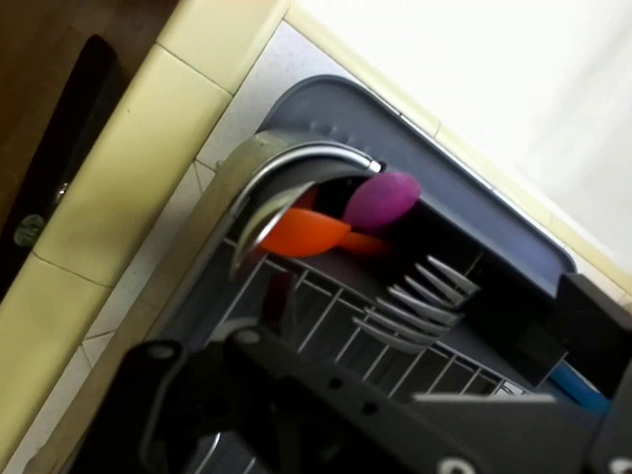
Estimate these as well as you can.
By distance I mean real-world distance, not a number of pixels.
- range the point at (93, 375) to the point at (330, 37): 28.4 cm
- camera range to the purple spoon located at (384, 199): 18.4 cm
- range to the point at (82, 212): 31.4 cm
- the orange utensil located at (305, 232) range from camera: 17.5 cm
